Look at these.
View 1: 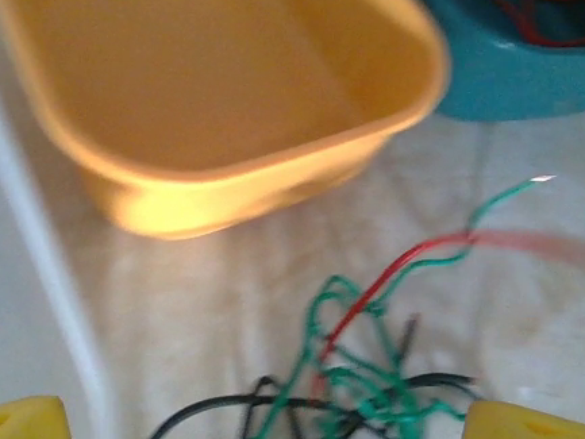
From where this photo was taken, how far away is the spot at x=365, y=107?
roughly 269 mm
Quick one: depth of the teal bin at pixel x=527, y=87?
roughly 270 mm
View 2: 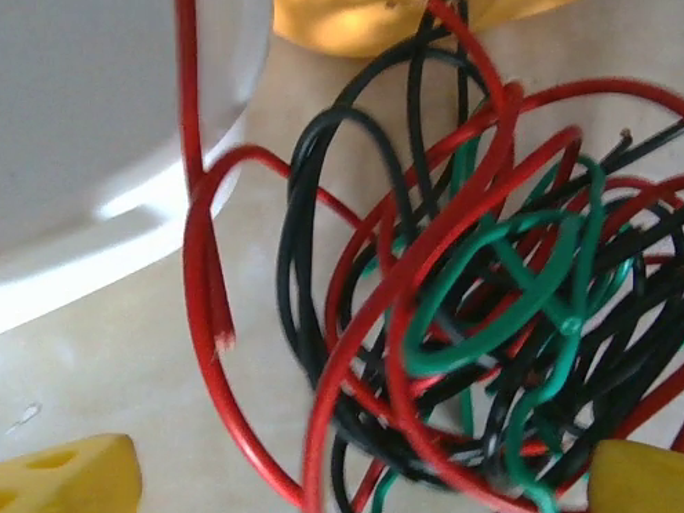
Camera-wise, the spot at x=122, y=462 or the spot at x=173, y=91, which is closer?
the spot at x=122, y=462
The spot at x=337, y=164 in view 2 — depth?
roughly 169 mm
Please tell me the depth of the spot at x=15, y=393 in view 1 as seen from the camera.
roughly 179 mm
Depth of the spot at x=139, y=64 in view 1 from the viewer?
roughly 264 mm
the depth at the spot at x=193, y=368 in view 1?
roughly 201 mm
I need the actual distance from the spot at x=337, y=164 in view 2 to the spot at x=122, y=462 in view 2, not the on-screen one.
roughly 107 mm
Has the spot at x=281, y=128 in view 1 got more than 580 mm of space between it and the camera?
no
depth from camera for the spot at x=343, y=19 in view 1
roughly 269 mm
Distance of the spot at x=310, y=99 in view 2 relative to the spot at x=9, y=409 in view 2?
roughly 122 mm
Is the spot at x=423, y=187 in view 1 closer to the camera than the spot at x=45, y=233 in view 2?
no
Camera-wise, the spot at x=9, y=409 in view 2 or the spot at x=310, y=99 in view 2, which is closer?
the spot at x=9, y=409 in view 2
